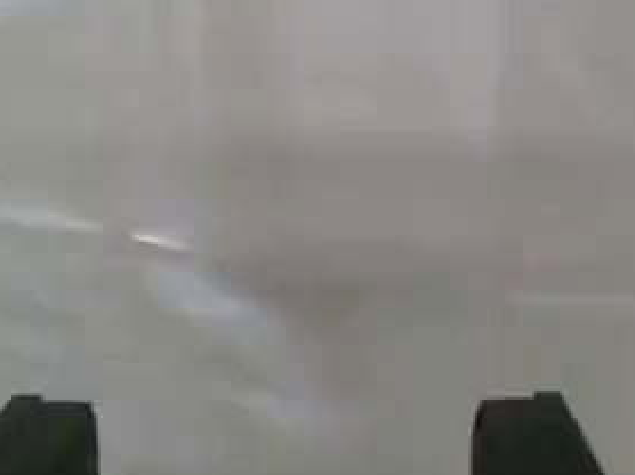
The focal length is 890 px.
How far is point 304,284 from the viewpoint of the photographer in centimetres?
62.1

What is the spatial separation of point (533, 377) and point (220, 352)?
0.222 meters

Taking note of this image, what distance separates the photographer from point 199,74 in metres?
0.583

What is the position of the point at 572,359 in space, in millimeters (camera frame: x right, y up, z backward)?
(181, -86, -636)

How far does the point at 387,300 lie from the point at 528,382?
0.391 ft

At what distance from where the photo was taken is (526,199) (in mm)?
606

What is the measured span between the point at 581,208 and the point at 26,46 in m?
0.391

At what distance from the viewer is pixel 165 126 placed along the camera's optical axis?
0.592 meters

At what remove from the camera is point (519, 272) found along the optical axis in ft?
2.032

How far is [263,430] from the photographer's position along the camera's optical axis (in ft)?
2.126

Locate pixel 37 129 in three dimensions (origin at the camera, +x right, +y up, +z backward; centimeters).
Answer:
(-18.7, 7.3, -59.3)

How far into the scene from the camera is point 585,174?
0.601m

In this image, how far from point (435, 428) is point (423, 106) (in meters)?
0.232

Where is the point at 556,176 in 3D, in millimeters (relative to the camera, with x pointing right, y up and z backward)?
(164, 42, -602)

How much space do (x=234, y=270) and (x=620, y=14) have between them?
31.4 centimetres

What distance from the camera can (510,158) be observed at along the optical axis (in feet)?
1.962

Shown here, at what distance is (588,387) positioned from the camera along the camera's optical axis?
64.1cm

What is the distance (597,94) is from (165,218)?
0.305 meters
